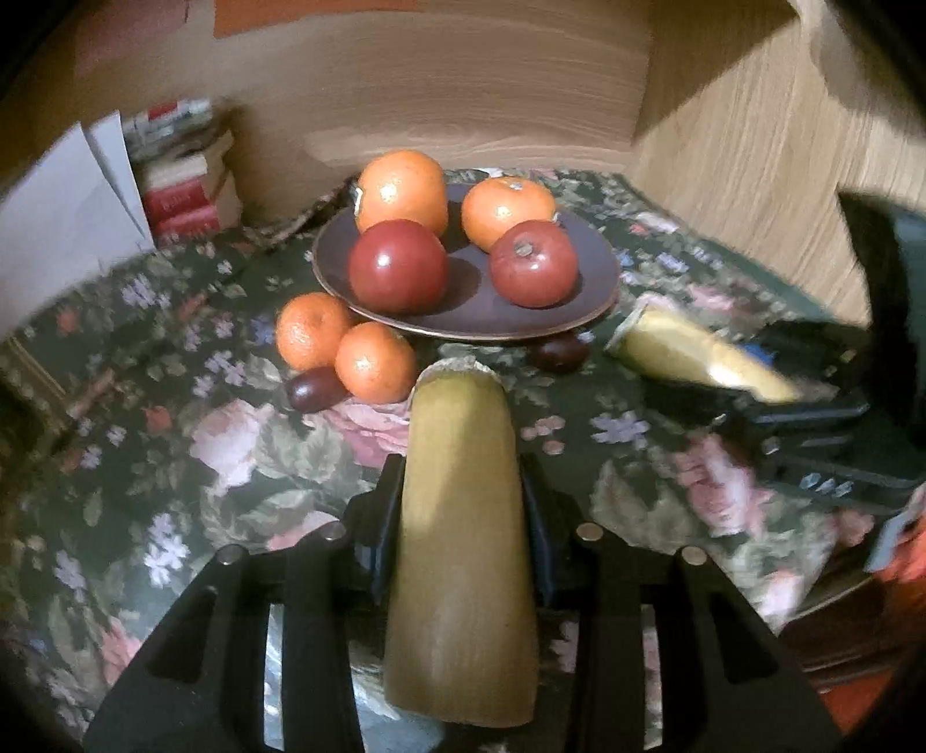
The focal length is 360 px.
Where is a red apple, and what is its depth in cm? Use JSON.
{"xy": [397, 265], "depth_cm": 14.7}
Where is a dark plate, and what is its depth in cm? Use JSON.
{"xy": [470, 312], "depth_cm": 18.6}
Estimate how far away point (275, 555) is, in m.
0.070
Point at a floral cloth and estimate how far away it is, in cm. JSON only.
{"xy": [194, 456], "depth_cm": 11.7}
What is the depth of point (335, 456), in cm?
12.9
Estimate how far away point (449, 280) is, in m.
0.206
